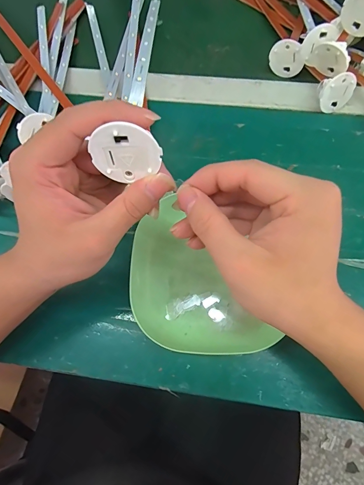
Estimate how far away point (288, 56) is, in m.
0.33
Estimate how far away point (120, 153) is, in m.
0.16
